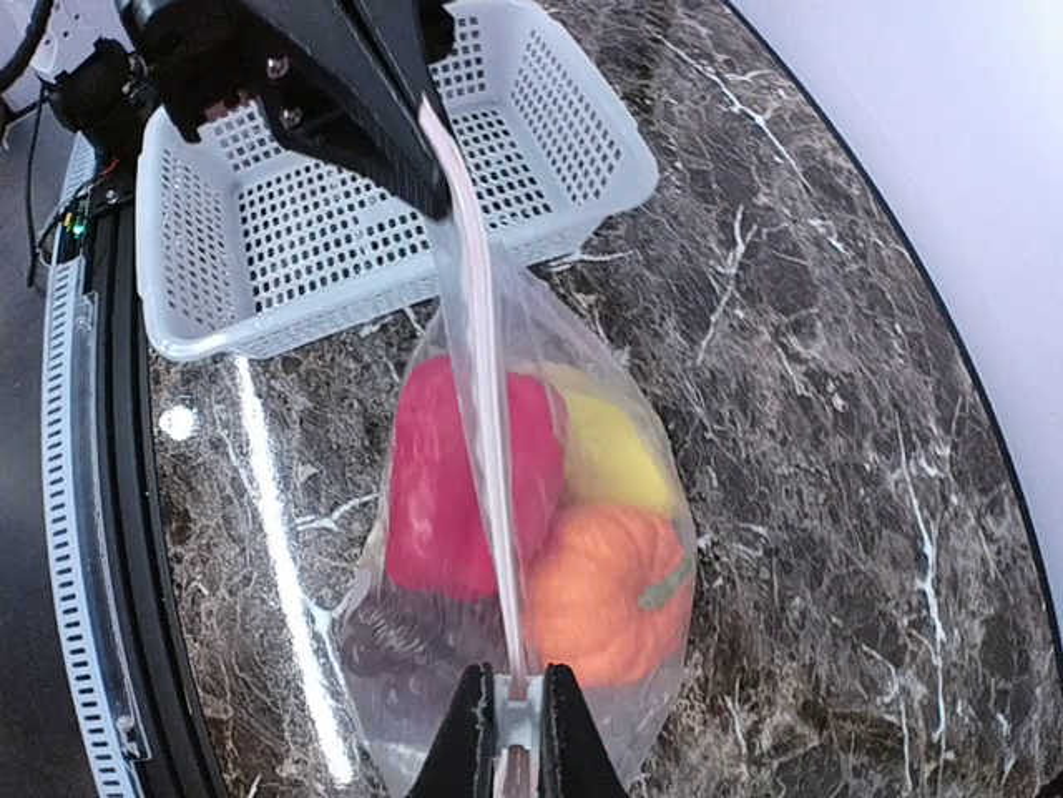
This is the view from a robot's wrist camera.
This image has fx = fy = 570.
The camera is 382 mm above the table.
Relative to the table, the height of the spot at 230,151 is 39 mm.
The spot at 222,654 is 0 mm above the table.
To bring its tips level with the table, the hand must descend 277 mm.
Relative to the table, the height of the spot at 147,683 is 0 mm.
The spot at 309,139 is 267 mm above the table.
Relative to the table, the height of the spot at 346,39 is 304 mm.
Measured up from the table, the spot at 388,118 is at 292 mm.
